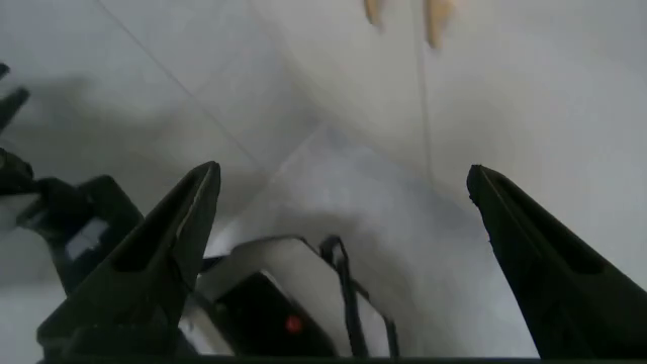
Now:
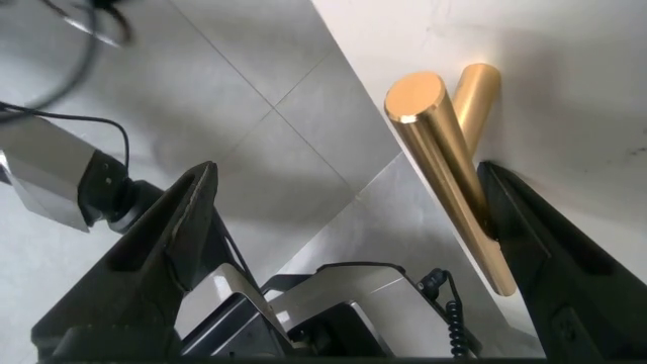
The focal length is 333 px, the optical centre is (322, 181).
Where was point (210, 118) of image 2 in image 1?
[129, 112]
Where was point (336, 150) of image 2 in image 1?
[248, 137]
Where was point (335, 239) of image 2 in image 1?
[254, 221]
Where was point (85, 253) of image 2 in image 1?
out of view
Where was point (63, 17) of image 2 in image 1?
out of view
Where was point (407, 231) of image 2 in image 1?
[317, 204]
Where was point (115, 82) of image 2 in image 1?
out of view
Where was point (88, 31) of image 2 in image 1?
out of view
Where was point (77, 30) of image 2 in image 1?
out of view
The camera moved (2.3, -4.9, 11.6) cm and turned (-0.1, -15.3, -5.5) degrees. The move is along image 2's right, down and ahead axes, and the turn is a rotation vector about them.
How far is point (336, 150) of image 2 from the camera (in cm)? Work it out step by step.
In image 1: (248, 137)
Lens distortion: small
With the camera's turn undone = (248, 137) rotated by (0.1, 15.3, 5.5) degrees = (342, 135)
Parallax in y = 135 - 150 = -15 px
Pixels from centre = 135 - 181 = -46 px
Depth = (focal length × move down - pixels from centre × move ahead) / parallax = (333 × (-4.9) - (-46) × 11.6) / (-15) = (-1631.7 - (-533.6)) / (-15) = -1098.1 / (-15) = 73.2 cm
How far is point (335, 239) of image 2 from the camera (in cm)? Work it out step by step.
In image 1: (254, 221)
Lens distortion: small
With the camera's turn undone = (254, 221) rotated by (0.1, 15.3, 5.5) degrees = (340, 217)
Parallax in y = 217 - 239 = -22 px
Pixels from centre = 217 - 181 = 36 px
Depth = (focal length × move down - pixels from centre × move ahead) / parallax = (333 × (-4.9) - 36 × 11.6) / (-22) = (-1631.7 - 417.6) / (-22) = -2049.3 / (-22) = 93.2 cm
